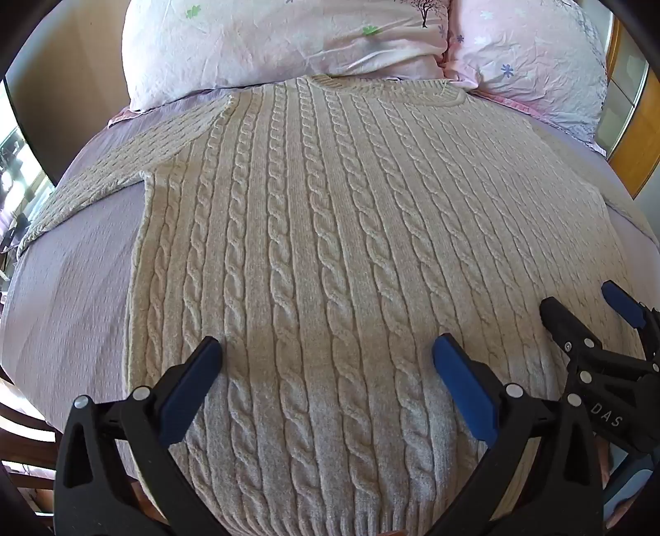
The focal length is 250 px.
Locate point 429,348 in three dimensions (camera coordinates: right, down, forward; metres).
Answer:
(0.048, 0.038, 0.109)

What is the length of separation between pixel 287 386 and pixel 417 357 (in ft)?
0.199

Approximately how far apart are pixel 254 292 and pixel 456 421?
118 millimetres

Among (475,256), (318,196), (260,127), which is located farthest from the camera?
(260,127)

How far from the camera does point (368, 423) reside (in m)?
0.093

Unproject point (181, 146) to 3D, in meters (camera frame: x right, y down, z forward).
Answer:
(-0.142, -0.118, 0.191)

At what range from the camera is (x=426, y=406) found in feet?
0.314

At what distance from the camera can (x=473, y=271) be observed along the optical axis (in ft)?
0.424

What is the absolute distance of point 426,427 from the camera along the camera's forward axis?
90 mm

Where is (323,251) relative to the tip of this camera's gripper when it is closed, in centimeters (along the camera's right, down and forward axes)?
(-0.3, -4.4, 0.5)

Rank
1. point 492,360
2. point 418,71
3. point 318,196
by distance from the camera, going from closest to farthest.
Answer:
point 492,360, point 318,196, point 418,71

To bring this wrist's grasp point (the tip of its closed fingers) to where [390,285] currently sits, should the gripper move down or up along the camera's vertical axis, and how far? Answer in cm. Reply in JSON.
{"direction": "up", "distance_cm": 2.6}

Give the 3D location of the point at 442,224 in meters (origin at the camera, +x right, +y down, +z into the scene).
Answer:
(0.072, -0.028, 0.146)

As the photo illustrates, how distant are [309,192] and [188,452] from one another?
0.165m

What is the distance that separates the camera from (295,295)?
4.84 inches

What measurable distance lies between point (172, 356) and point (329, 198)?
0.427ft

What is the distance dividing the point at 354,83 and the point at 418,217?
245mm

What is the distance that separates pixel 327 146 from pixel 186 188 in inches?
4.53

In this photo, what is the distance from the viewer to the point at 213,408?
3.68 inches

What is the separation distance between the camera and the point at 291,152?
0.182 meters

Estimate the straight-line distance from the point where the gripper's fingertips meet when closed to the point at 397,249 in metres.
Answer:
0.060

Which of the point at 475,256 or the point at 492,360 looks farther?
the point at 475,256

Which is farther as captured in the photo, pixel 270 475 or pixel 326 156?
pixel 326 156

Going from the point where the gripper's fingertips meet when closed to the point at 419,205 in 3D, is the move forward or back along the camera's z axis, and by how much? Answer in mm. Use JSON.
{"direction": "forward", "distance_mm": 23}

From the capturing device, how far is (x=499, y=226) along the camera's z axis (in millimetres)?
147

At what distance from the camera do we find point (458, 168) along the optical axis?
176mm
